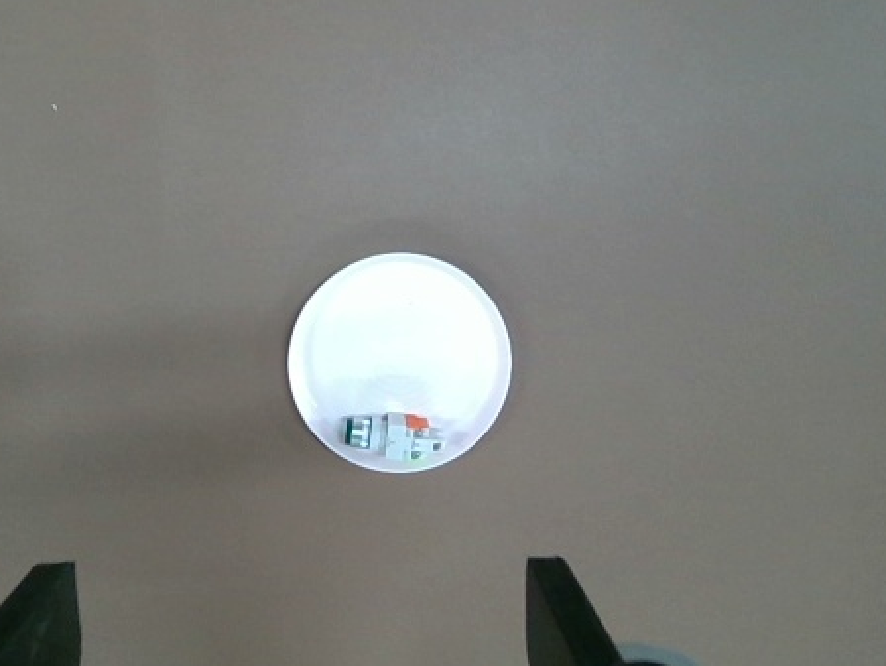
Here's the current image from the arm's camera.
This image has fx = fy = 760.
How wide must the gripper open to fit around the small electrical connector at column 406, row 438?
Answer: About 3.8 centimeters, judging by the image.
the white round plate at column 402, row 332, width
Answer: Around 18.4 centimeters, I'd say.
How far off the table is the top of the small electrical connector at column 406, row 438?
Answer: It reaches 3.6 centimeters.
